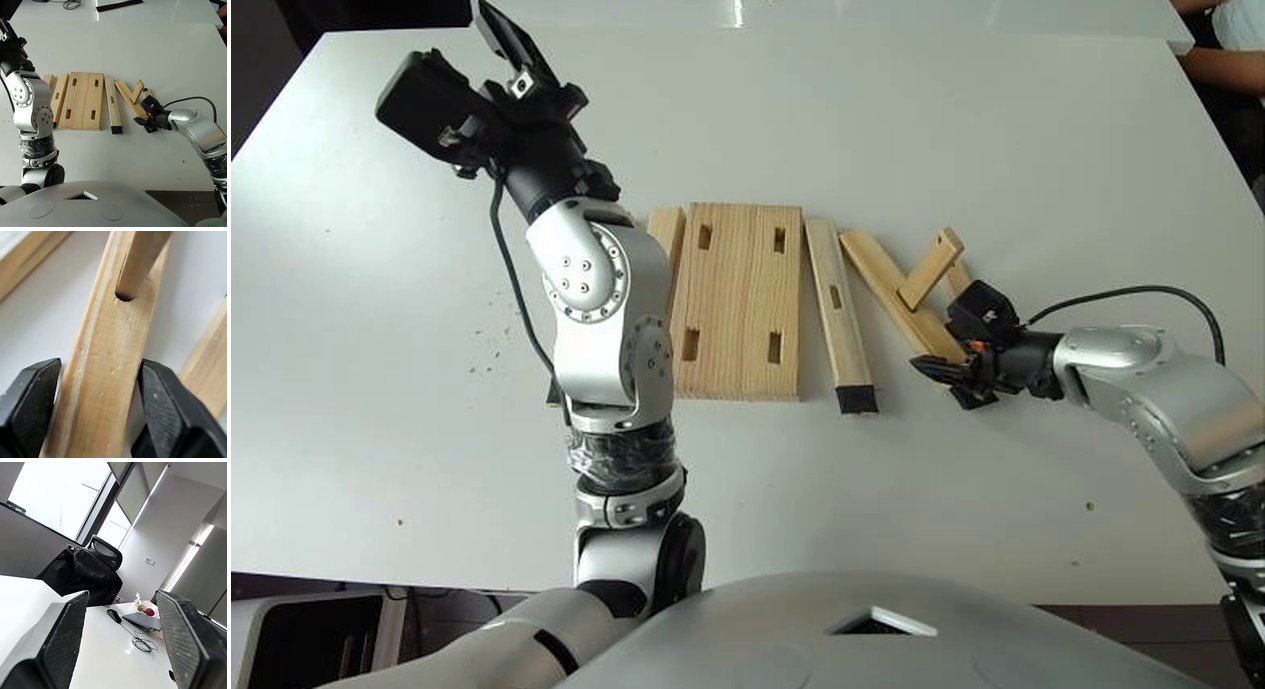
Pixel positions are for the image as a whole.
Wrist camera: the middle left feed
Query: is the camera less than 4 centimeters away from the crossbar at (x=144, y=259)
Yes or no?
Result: No.
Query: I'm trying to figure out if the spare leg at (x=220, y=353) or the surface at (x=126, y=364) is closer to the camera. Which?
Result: The surface at (x=126, y=364).
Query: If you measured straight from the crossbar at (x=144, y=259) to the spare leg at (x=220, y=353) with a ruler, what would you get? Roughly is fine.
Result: Around 8 centimeters.
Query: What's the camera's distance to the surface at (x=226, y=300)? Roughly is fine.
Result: Around 12 centimeters.
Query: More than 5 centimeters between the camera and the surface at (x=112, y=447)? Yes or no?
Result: Yes.
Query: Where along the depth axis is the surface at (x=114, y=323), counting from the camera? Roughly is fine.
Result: Around 8 centimeters.
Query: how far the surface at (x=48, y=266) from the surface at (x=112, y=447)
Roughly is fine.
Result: Around 13 centimeters.
